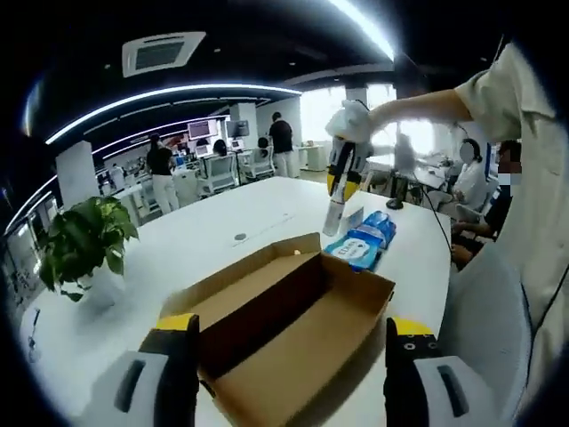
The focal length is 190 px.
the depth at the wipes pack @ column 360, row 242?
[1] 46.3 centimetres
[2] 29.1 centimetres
1

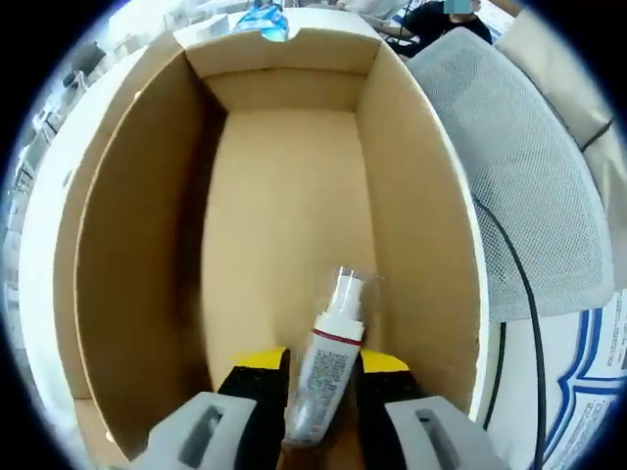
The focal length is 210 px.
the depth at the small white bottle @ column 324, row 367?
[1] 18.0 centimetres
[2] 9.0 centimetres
2

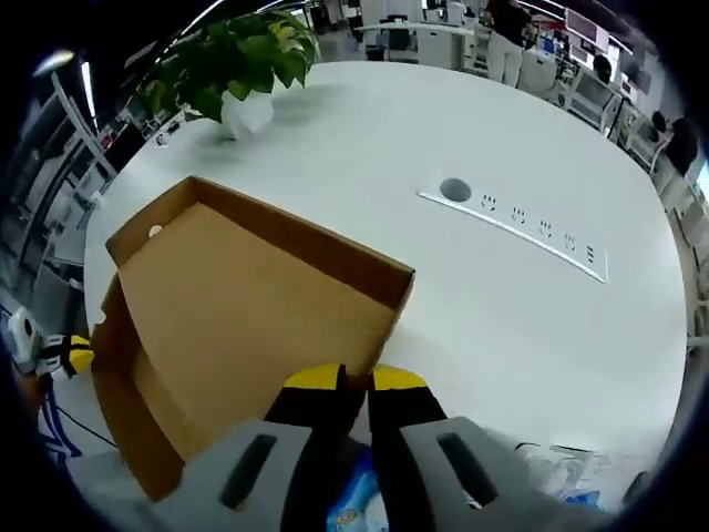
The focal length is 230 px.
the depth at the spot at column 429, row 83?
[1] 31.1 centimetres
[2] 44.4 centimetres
2

